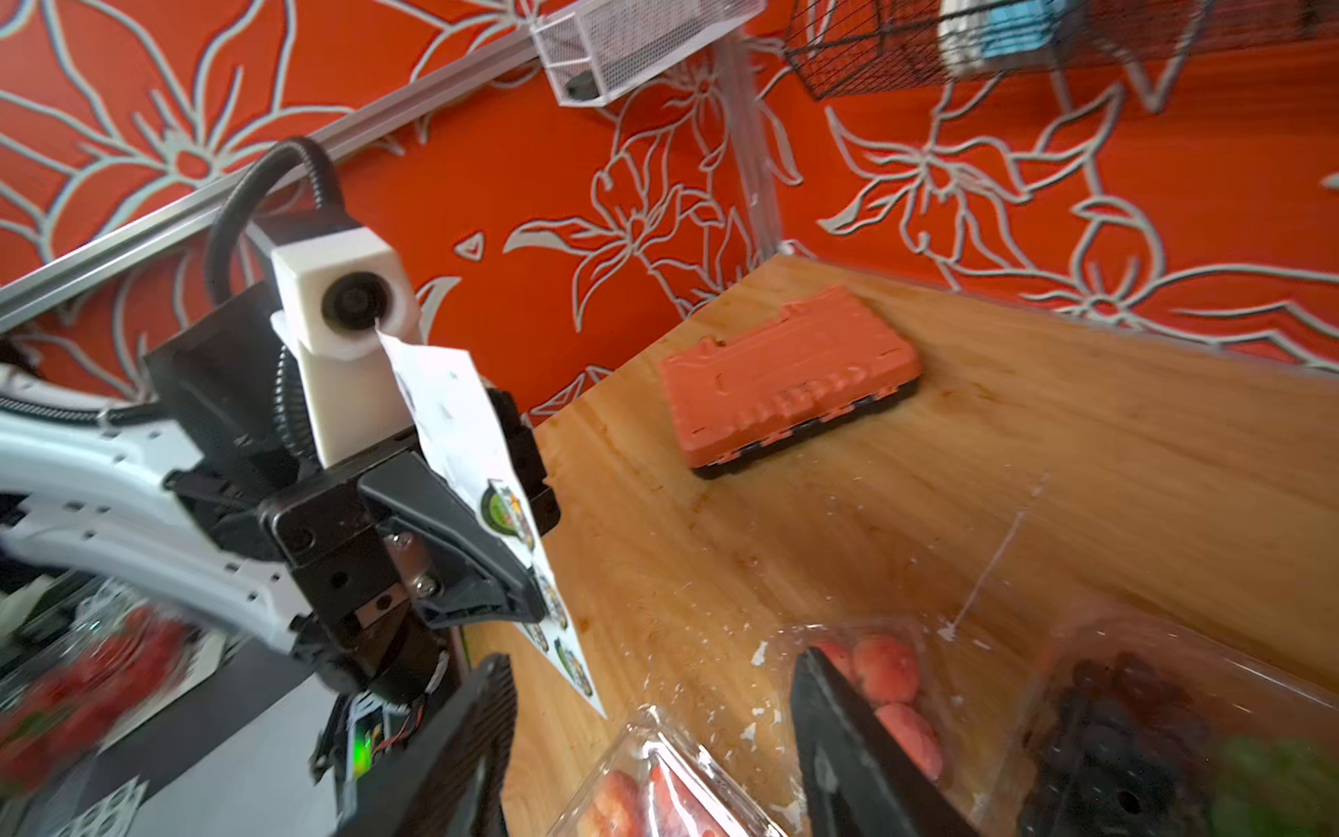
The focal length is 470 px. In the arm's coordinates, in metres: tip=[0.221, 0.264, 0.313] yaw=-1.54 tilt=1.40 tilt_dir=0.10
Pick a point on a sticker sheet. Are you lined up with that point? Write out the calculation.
Sticker sheet: pixel (462, 443)
Spot straight below the gripper: below the image
Error right in the image ≈ -0.057 m
Error up in the image ≈ 0.065 m
Image right, in the arm's axes = (cos(yaw), sin(yaw)) = (cos(-1.54), sin(-1.54)) = (0.031, -1.000)
Image up, in the arm's axes = (-sin(yaw), cos(yaw)) = (1.000, 0.031)
Move = error right × image right + error up × image up = -0.057 × (0.031, -1.000) + 0.065 × (1.000, 0.031) = (0.063, 0.059) m
New position = tip + move = (0.221, 0.264) + (0.063, 0.059) = (0.284, 0.323) m
Distance to move = √(0.063² + 0.059²) = 0.086 m
Lined up (within 0.02 m)? 0.086 ≥ 0.02, so no
